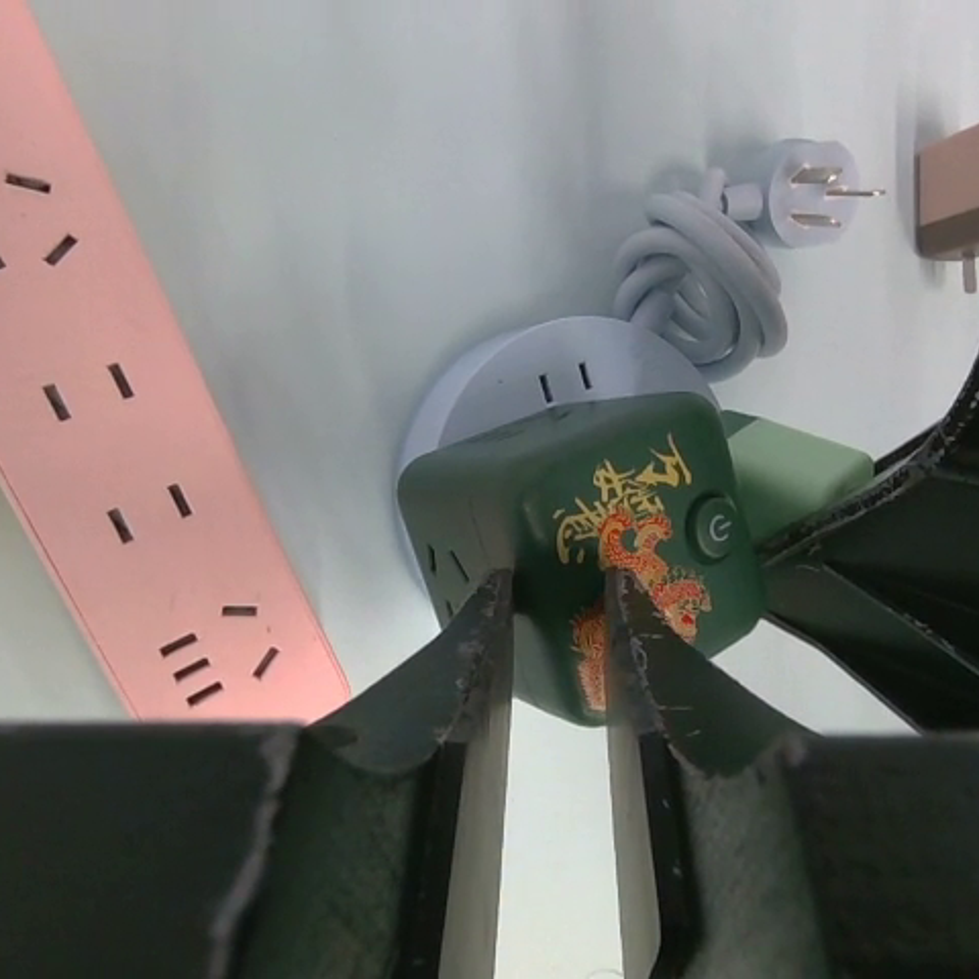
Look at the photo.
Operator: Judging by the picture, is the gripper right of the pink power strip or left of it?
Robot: right
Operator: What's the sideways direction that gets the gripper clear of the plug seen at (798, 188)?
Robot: left
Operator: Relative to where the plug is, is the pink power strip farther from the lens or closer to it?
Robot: closer
